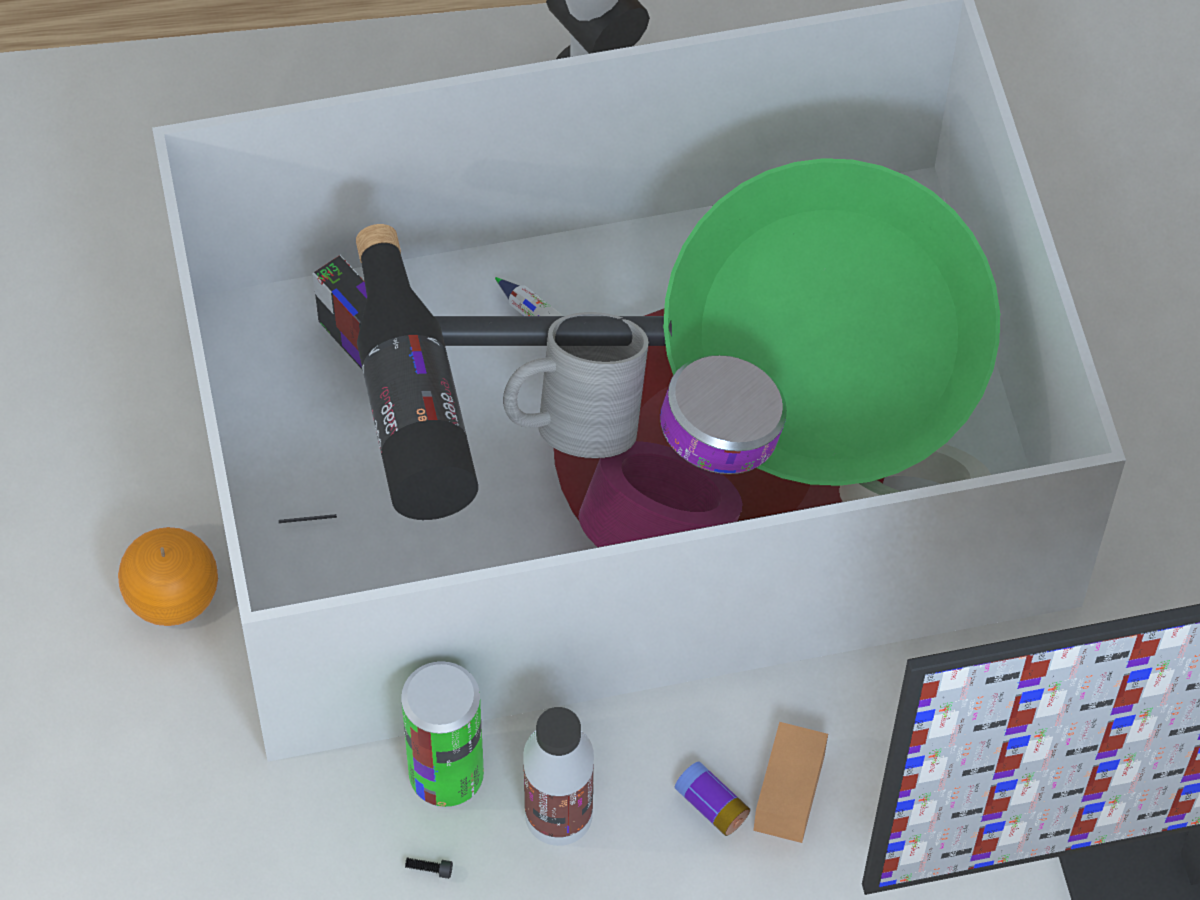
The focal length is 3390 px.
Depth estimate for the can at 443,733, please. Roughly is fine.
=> 2.3 m.
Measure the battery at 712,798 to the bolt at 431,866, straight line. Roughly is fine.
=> 0.2 m.
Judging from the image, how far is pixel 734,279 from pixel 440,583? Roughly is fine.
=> 0.4 m.
